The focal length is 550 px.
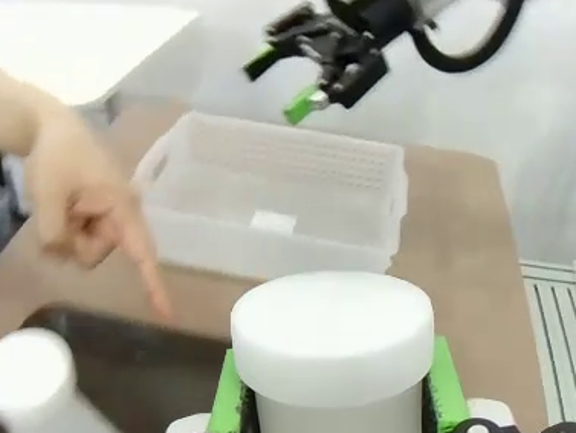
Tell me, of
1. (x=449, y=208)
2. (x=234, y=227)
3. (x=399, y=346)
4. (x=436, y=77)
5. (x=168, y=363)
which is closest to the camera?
(x=399, y=346)

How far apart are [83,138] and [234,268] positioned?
9.56 inches

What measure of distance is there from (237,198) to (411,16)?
31.6 centimetres

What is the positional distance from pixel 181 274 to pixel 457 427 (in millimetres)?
503

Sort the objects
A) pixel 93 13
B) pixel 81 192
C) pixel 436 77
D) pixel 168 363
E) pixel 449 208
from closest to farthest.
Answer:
pixel 81 192 → pixel 168 363 → pixel 449 208 → pixel 93 13 → pixel 436 77

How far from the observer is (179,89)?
1.577 meters

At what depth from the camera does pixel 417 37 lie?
56.0 centimetres

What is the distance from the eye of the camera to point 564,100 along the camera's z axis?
1.397 m

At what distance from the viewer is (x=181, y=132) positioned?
720mm

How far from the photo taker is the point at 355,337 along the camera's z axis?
0.119 m

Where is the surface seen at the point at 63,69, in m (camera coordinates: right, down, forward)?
(-0.445, -0.288, 1.008)

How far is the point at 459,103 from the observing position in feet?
4.853

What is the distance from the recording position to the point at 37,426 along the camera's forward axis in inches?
9.97

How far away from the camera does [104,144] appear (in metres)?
0.785

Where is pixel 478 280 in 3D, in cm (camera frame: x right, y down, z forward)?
(21.9, 7.4, 60.7)

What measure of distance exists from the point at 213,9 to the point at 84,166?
1.193 meters

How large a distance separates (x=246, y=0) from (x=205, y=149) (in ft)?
2.761

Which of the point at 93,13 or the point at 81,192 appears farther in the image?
the point at 93,13

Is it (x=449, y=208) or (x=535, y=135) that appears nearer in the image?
(x=449, y=208)

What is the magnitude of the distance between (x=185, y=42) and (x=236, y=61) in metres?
0.158

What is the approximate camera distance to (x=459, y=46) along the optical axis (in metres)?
1.390

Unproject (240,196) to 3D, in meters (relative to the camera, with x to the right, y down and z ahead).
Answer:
(-0.060, -0.025, 0.700)
